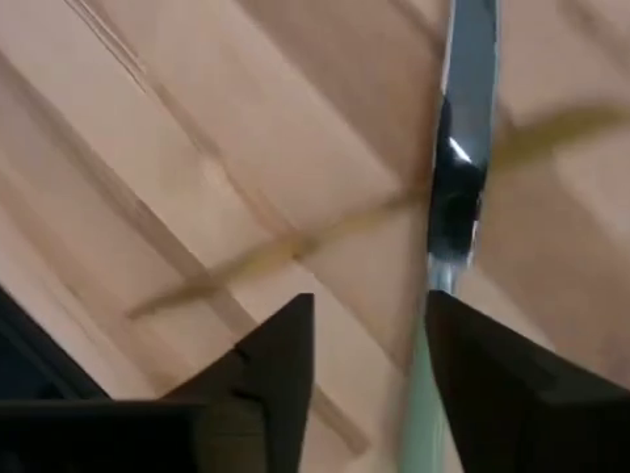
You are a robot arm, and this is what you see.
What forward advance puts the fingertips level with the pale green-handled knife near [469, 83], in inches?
Approximately 2.3 inches.
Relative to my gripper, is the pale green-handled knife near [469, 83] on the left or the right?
Right.
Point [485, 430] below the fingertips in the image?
Yes.
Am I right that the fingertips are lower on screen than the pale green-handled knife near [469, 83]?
Yes.
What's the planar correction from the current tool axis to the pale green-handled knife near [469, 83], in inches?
Right 1.4 inches; up 2.1 inches.
